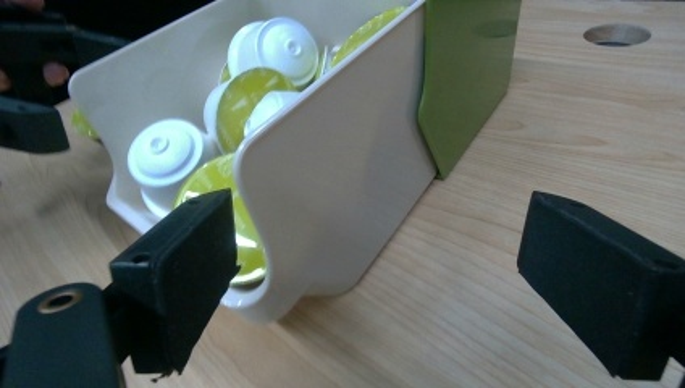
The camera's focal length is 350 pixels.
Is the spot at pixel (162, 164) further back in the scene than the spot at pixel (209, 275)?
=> Yes.
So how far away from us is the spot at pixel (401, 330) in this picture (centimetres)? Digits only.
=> 16.5
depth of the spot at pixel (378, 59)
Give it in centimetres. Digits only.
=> 13.1
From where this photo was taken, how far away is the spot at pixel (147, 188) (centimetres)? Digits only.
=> 16.6
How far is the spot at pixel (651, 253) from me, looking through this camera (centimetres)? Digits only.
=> 6.0
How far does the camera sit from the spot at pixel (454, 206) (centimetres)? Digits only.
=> 21.2
